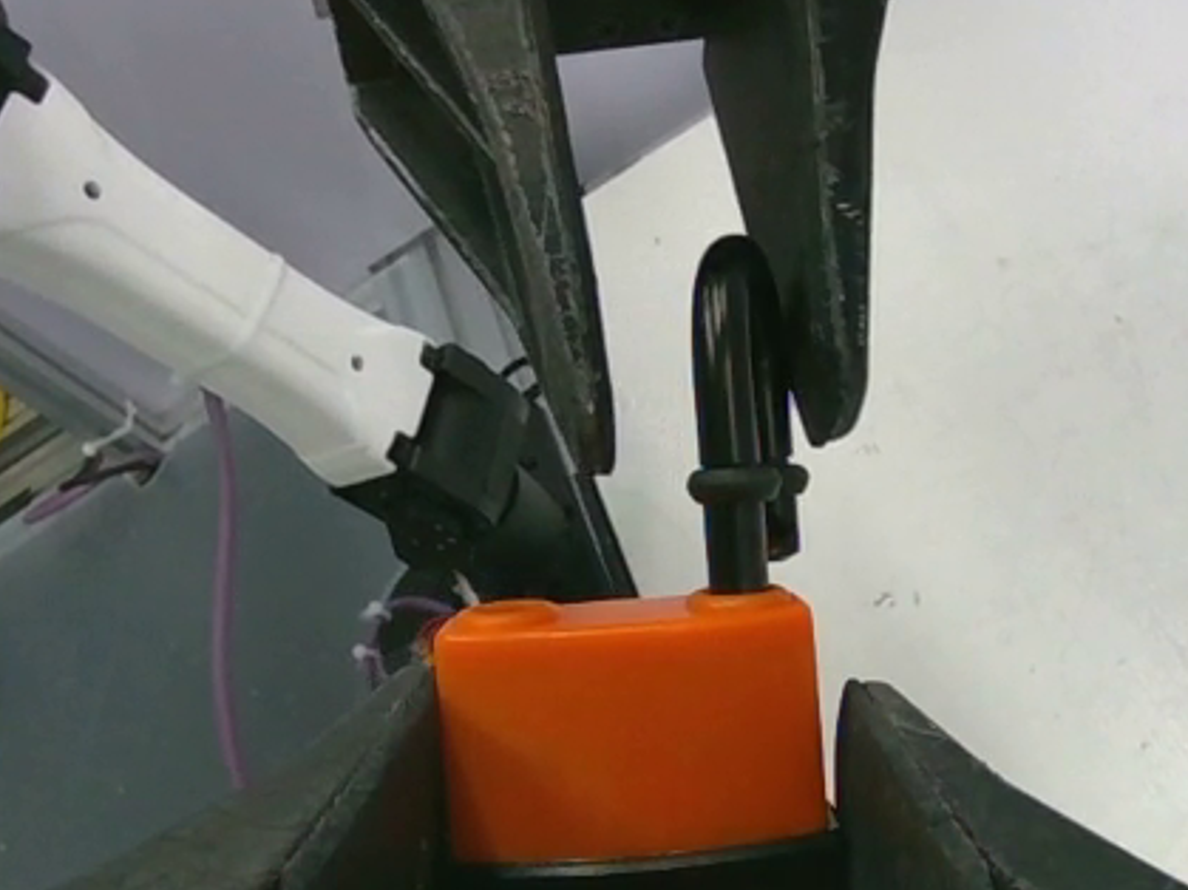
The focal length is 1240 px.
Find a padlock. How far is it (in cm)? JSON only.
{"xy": [639, 888], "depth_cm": 12.9}
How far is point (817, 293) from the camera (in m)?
0.149
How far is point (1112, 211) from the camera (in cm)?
61.2
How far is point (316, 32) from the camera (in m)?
0.704
